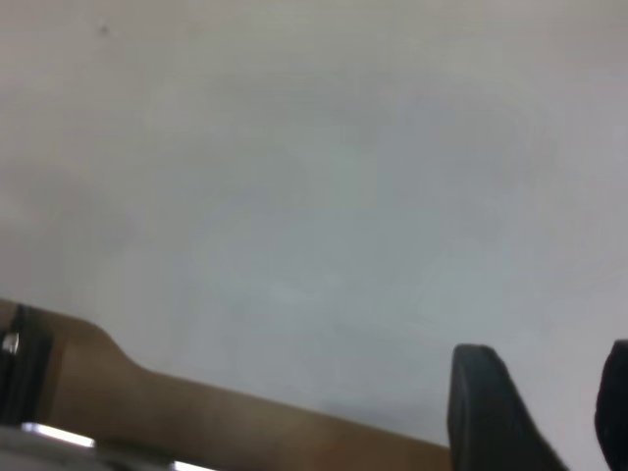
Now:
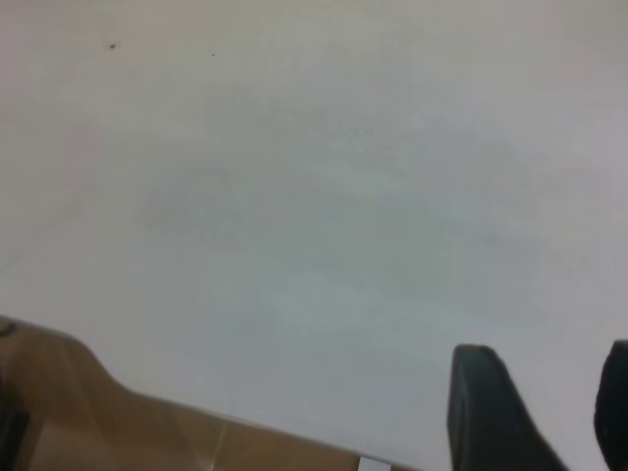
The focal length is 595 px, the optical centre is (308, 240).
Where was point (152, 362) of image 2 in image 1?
[163, 347]
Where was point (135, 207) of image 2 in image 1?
[139, 204]
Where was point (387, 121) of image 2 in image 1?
[371, 110]
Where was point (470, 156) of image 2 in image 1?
[449, 144]
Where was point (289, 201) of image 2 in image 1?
[280, 194]
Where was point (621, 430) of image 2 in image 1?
on the gripper
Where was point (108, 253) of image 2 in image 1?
[117, 249]
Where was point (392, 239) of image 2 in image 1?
[374, 229]
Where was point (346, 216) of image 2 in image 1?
[333, 207]
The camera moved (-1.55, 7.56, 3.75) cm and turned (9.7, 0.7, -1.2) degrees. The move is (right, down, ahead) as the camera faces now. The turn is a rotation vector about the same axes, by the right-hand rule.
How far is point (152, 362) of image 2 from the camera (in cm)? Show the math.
Same point in image 1: (163, 347)
Lens distortion: small
Corrected for the turn = (163, 347) rotated by (-9.7, -0.7, 1.2) degrees = (145, 452)
Shift in y = 452 - 362 = 90 px
Pixels from centre = 452 - 240 = 212 px
Depth = (focal length × move down - pixels from centre × move ahead) / shift = (595 × 7.56 - 212 × 3.75) / 90 = (4498.2 - 795) / 90 = 3703.2 / 90 = 41.1 cm
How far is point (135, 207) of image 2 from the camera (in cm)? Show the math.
Same point in image 1: (139, 204)
Lens distortion: small
Corrected for the turn = (139, 204) rotated by (-9.7, -0.7, 1.2) degrees = (130, 301)
Shift in y = 301 - 207 = 94 px
Pixels from centre = 301 - 240 = 61 px
Depth = (focal length × move down - pixels from centre × move ahead) / shift = (595 × 7.56 - 61 × 3.75) / 94 = (4498.2 - 228.75) / 94 = 4269.45 / 94 = 45.4 cm
